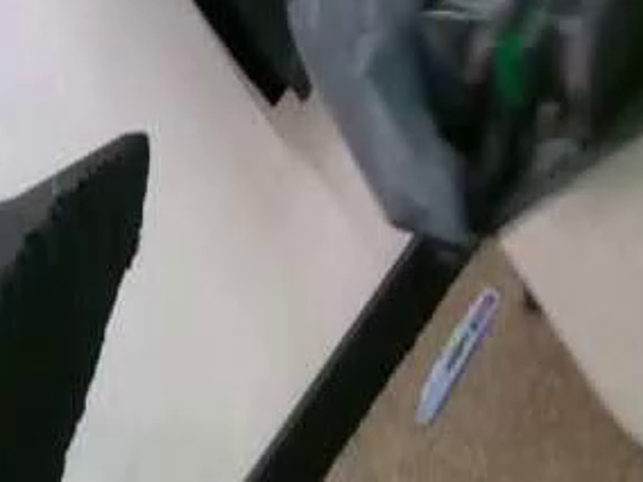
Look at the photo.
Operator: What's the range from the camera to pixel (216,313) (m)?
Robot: 0.547
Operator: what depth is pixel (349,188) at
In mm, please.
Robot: 599
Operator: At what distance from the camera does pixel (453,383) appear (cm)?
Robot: 57.4
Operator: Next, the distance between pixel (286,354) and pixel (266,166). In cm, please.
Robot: 11.0
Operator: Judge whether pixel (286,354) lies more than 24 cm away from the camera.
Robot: yep
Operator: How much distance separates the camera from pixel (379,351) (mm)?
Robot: 617
